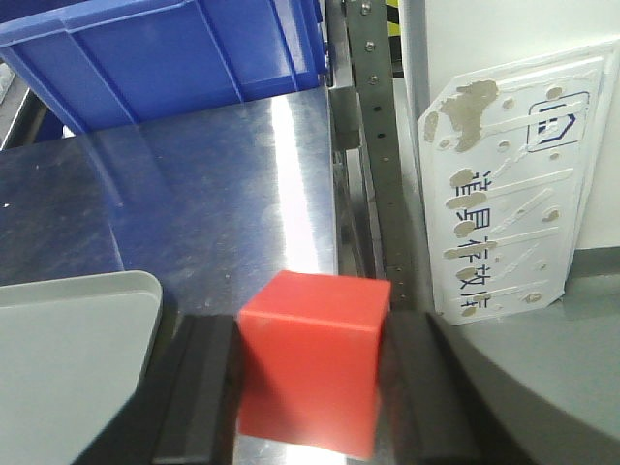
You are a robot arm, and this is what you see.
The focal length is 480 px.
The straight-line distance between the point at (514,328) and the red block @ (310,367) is 116.4 centimetres.
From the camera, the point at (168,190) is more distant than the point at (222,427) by 38.1 centimetres.
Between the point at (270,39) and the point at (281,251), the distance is 24.6 centimetres.
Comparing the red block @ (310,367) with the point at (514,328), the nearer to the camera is the red block @ (310,367).
